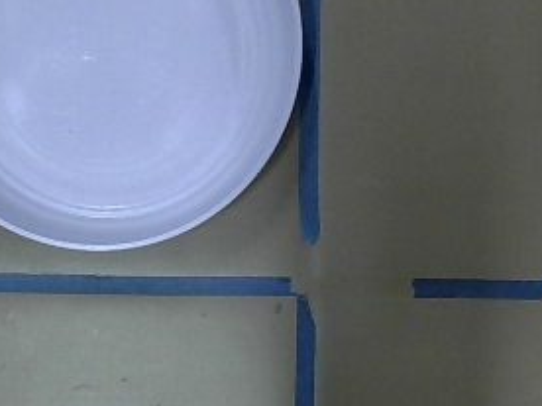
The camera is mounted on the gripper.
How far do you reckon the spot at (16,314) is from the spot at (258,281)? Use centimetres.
It comes to 12.9 cm.
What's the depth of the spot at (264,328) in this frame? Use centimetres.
Around 47.7 cm.
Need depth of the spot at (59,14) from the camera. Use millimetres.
The depth is 476 mm.
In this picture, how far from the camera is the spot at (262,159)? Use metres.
Around 0.463 m.
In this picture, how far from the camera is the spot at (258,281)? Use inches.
Its depth is about 18.8 in.
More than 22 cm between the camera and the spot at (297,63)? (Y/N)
Y
